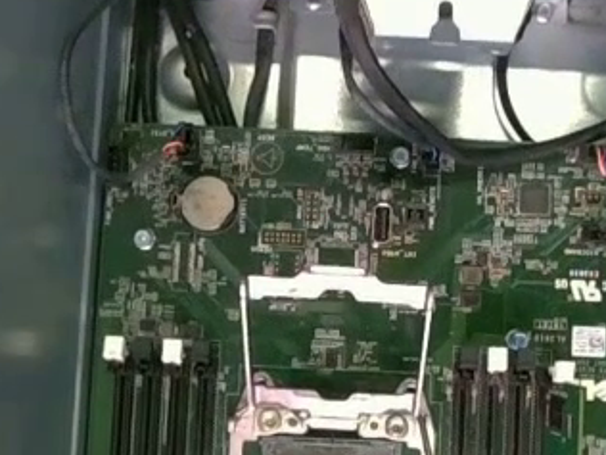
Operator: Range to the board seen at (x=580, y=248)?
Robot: Estimated at 11.0 in.
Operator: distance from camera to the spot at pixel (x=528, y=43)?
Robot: Around 12.0 in.
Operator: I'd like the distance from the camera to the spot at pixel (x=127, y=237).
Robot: Close to 11.6 in.
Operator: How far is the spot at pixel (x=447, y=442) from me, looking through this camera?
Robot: The depth is 10.8 in.
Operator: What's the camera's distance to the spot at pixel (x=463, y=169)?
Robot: Roughly 11.3 in from the viewpoint.
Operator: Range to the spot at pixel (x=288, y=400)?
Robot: That's 10.8 in.
